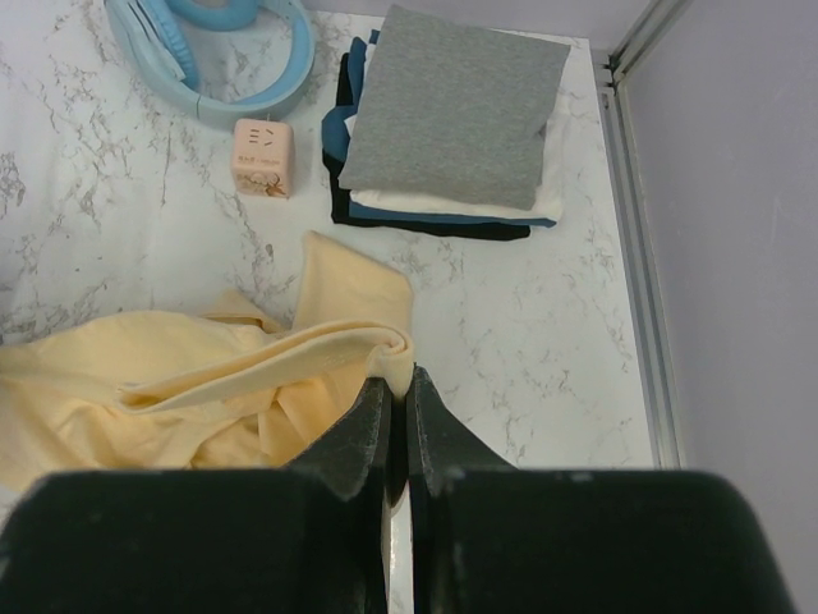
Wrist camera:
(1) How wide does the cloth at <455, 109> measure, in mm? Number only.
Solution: 177
